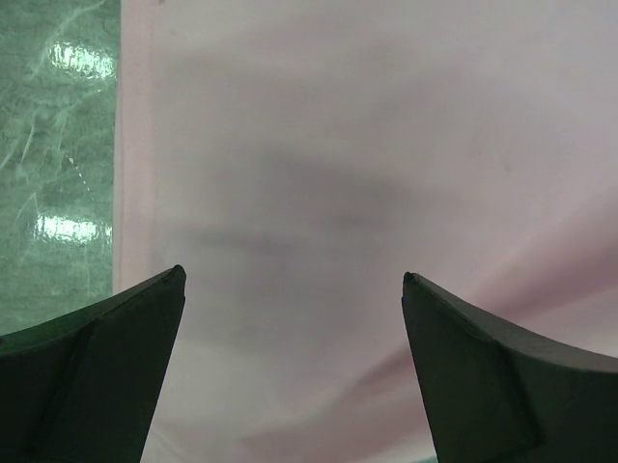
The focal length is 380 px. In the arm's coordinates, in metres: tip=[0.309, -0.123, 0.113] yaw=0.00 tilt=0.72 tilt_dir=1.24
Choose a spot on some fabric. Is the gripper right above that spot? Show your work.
Fabric: pixel (316, 149)
Where the gripper would land: (258, 230)
Gap right in the picture: about 0.037 m
Gap up in the picture: about 0.051 m
Picture right, in the arm's axes = (cos(yaw), sin(yaw)) = (cos(0.00), sin(0.00)) = (1.000, 0.000)
Picture up, in the arm's axes = (-sin(yaw), cos(yaw)) = (0.000, 1.000)
Move = gap right * picture right + gap up * picture up = 0.037 * (1.000, 0.000) + 0.051 * (0.000, 1.000) = (0.037, 0.051) m
New position = tip + move = (0.309, -0.123) + (0.037, 0.051) = (0.346, -0.072) m
Distance to move = sqrt(0.037^2 + 0.051^2) = 0.063 m
Lined up (within 0.02 m)? 0.063 >= 0.02, so no
